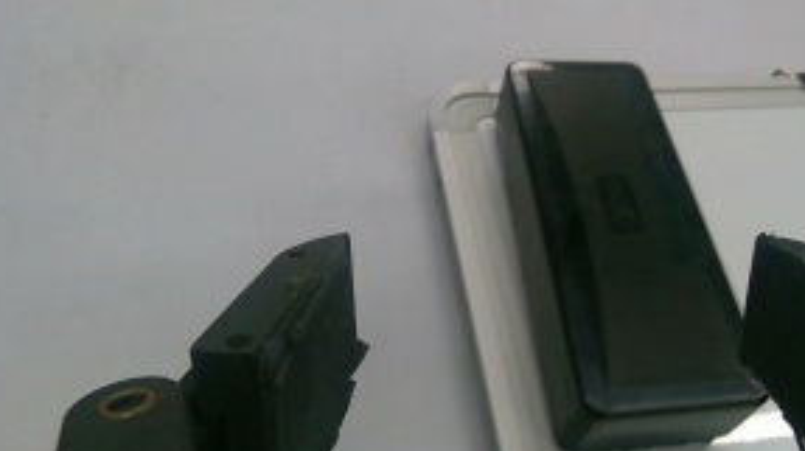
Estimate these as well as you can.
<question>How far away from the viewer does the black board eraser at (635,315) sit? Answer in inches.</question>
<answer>It's about 6.5 inches away.</answer>
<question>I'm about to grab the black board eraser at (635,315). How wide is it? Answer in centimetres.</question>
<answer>I'd estimate 5.7 centimetres.</answer>
